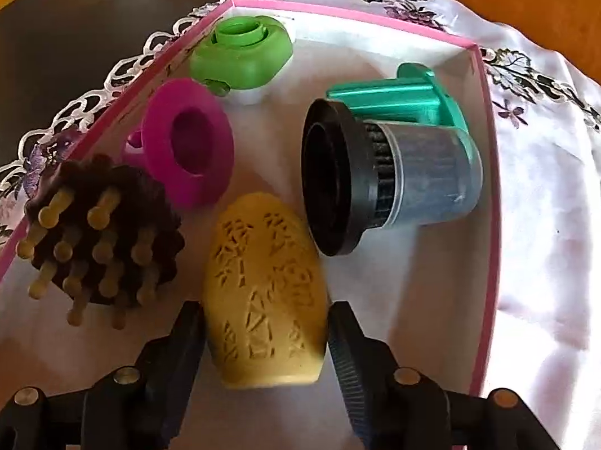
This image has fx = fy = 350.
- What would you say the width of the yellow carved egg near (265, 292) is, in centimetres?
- 4.1 cm
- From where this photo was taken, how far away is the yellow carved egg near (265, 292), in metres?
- 0.105 m
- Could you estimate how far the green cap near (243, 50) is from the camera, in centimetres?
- 16.7 cm
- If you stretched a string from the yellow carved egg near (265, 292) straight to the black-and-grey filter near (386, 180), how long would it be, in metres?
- 0.055 m
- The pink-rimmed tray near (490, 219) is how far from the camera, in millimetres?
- 117 mm
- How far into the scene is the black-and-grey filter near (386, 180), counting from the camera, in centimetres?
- 11.2 cm
